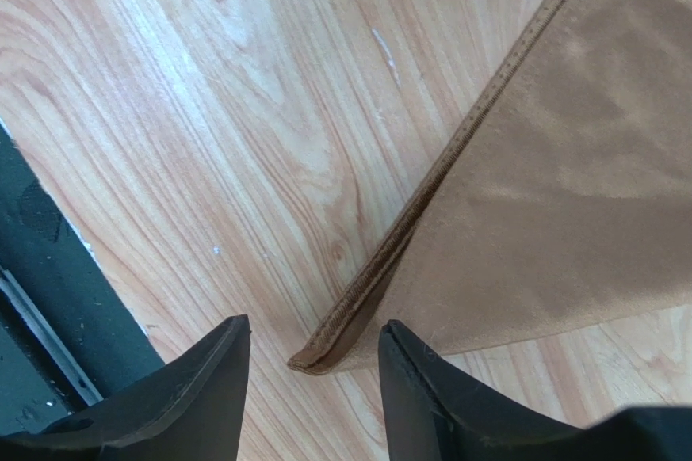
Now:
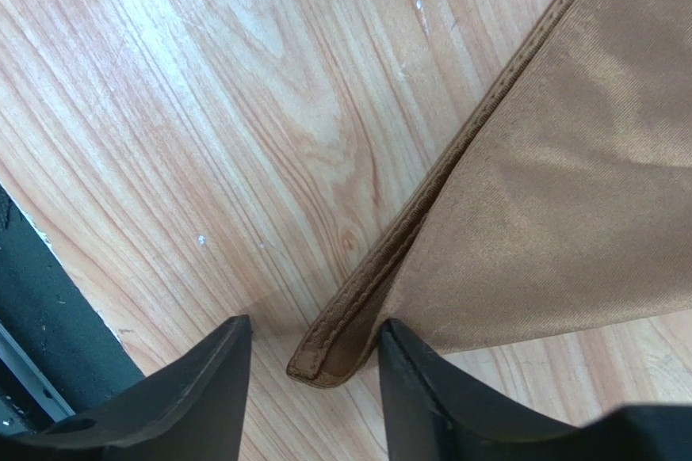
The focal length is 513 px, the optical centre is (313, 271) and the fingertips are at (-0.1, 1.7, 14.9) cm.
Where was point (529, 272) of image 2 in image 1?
[502, 283]
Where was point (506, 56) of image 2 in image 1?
[463, 104]
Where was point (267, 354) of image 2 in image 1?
[269, 348]
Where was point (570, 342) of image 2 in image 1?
[528, 341]
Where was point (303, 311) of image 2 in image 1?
[298, 309]
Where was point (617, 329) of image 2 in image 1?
[572, 331]
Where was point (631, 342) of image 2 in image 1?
[582, 342]
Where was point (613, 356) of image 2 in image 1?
[567, 354]
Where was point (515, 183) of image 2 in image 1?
[483, 212]
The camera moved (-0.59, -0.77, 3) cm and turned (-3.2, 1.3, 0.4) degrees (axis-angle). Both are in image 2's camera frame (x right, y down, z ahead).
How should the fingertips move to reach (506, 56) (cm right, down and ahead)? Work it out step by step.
Match in image 1: (463, 104)
Lens distortion: small
With the camera's turn undone = (463, 104) rotated by (3.2, -1.3, -0.4) degrees = (452, 72)
Shift in x = 452 - 506 = -54 px
Pixels from centre = 452 - 313 = 139 px
Depth = (focal length × move right - pixels from centre × move ahead) / shift = (513 × (-0.59) - 139 × 3) / (-54) = (-302.67 - 417) / (-54) = -719.67 / (-54) = 13.3 cm
Right of the camera = (x - centre x) × depth / focal length = (506 - 313) × 13.3 / 513 = 5.0 cm
Down from the camera = (y - centre y) × depth / focal length = (56 - 271) × 13.3 / 513 = -5.6 cm
From the fingertips = (right, down, depth) - fingertips = (5.0, -5.6, 13.3) - (-0.1, 1.7, 14.9) = (5.1, -7.3, -1.6) cm
Between the fingers? no
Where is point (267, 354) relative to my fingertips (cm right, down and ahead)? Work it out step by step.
Match in image 1: (269, 348)
Lens distortion: small
With the camera's turn undone = (269, 348) rotated by (3.2, -1.3, -0.4) degrees = (258, 319)
Shift in y = 319 - 354 = -35 px
Pixels from centre = 319 - 271 = 48 px
Depth = (focal length × move down - pixels from centre × move ahead) / shift = (513 × (-0.77) - 48 × 3) / (-35) = (-395.01 - 144) / (-35) = -539.01 / (-35) = 15.4 cm
Right of the camera = (x - centre x) × depth / focal length = (267 - 313) × 15.4 / 513 = -1.4 cm
Down from the camera = (y - centre y) × depth / focal length = (354 - 271) × 15.4 / 513 = 2.5 cm
From the fingertips = (right, down, depth) - fingertips = (-1.4, 2.5, 15.4) - (-0.1, 1.7, 14.9) = (-1.3, 0.8, 0.5) cm
Between the fingers? yes
